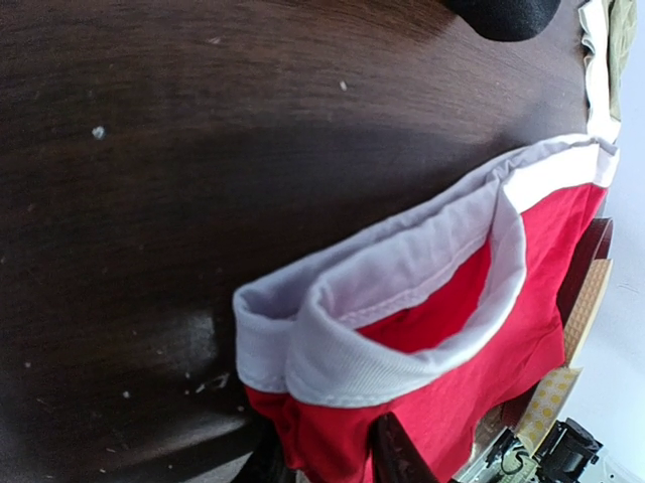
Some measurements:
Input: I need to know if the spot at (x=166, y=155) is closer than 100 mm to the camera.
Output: Yes
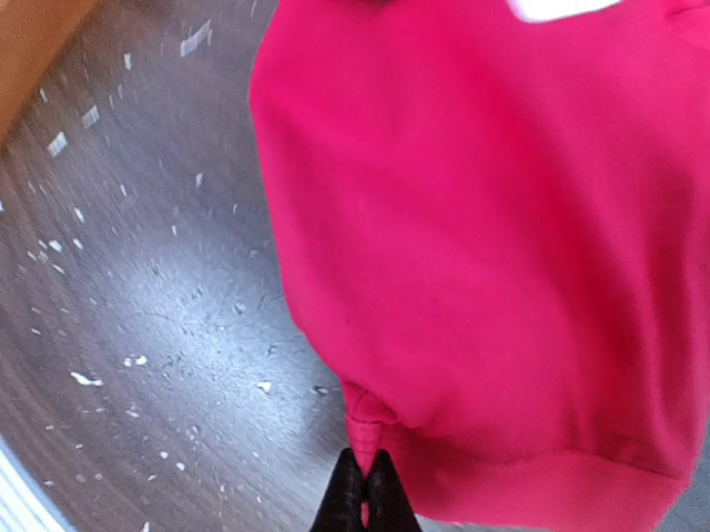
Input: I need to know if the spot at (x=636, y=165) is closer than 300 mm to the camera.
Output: Yes
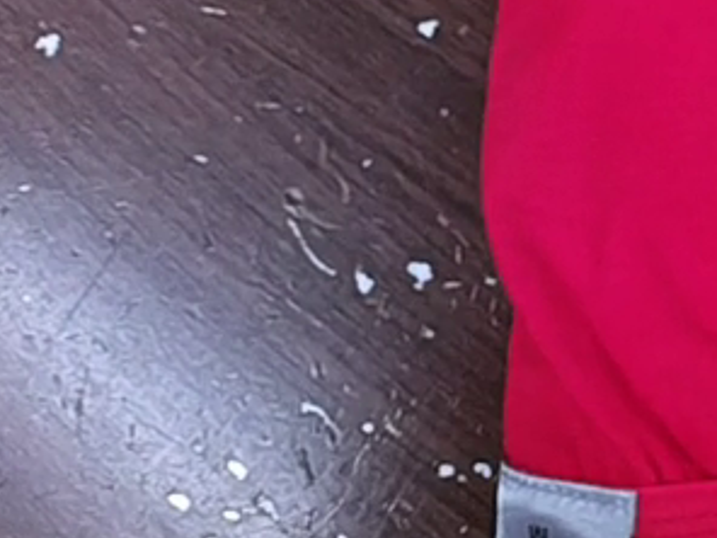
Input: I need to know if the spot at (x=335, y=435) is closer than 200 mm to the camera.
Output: Yes
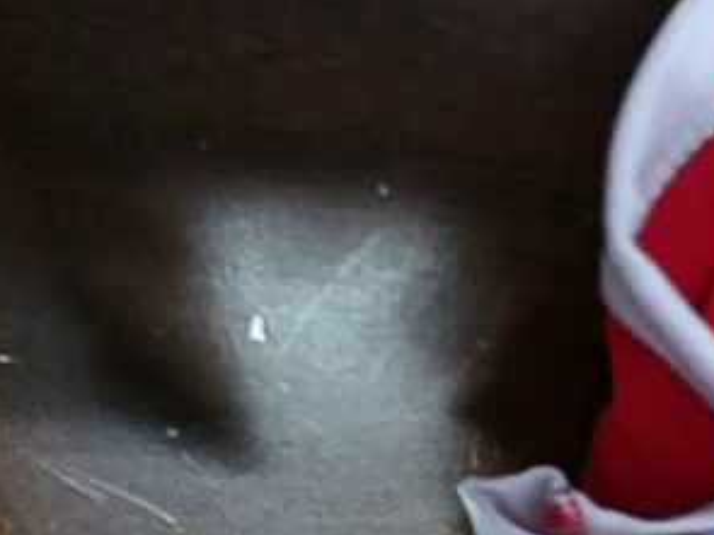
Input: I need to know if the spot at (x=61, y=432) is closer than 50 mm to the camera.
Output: No
